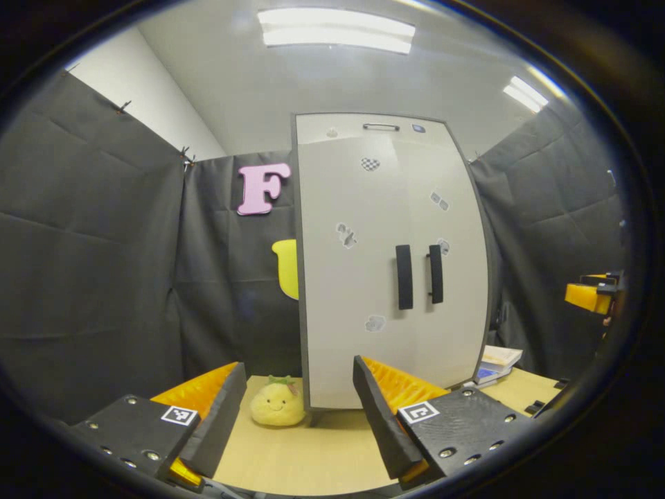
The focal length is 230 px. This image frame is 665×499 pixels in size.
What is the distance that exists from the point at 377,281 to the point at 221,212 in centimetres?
41.3

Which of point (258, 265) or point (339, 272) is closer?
point (339, 272)

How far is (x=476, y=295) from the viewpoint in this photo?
9.94 inches

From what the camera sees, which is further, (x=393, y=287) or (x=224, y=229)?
(x=224, y=229)

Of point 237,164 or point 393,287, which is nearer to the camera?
point 393,287

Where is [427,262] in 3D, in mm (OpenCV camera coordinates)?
(115, 17, 252)

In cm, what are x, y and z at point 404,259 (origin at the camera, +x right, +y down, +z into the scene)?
(8.1, 1.2, 23.9)

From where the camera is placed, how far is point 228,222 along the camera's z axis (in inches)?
18.67

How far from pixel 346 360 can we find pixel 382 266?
0.132 meters

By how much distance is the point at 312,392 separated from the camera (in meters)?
0.227

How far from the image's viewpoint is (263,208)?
0.487 meters

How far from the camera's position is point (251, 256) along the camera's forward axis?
0.478m

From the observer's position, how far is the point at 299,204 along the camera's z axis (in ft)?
0.829

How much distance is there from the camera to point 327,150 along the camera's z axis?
0.265m

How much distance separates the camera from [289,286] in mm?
468

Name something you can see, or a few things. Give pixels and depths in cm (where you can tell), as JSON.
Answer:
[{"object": "yellow plush toy", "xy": [277, 403]}, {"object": "grey shoe cabinet", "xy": [388, 263], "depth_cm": 24.8}, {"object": "table", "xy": [298, 457]}]

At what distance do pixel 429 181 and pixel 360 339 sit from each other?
0.243m

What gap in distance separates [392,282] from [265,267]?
0.322 metres
